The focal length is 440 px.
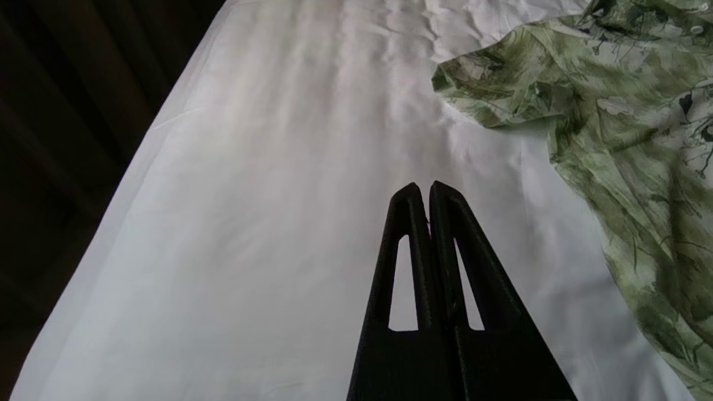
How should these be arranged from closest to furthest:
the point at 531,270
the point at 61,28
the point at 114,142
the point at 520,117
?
the point at 531,270 < the point at 520,117 < the point at 61,28 < the point at 114,142

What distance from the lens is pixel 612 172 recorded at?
0.37m

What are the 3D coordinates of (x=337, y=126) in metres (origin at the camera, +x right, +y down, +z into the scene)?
(-0.019, -0.078, 0.480)

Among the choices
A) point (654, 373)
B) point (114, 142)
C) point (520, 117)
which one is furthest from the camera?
point (114, 142)

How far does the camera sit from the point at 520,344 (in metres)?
0.08

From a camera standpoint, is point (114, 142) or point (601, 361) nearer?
point (601, 361)

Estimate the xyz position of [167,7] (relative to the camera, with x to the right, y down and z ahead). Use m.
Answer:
(-0.655, -0.671, 1.616)

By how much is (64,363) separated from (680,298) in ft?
1.39

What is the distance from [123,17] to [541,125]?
1372 mm

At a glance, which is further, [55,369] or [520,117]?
[520,117]

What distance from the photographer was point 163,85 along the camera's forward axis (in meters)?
1.61

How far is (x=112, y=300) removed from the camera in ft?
1.09

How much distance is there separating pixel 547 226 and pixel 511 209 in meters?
0.03

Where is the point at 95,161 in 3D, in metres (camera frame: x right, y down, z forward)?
(-0.754, -0.112, 1.341)

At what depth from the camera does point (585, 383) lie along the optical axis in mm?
279

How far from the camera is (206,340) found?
309mm

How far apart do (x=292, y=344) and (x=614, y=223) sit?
0.838 feet

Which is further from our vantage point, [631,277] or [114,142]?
[114,142]

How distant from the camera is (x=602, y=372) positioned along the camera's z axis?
0.28 m

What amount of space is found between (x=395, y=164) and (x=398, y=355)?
36.0 centimetres

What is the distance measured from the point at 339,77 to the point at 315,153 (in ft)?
0.49

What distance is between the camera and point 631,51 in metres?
0.51

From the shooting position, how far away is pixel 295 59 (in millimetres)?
587
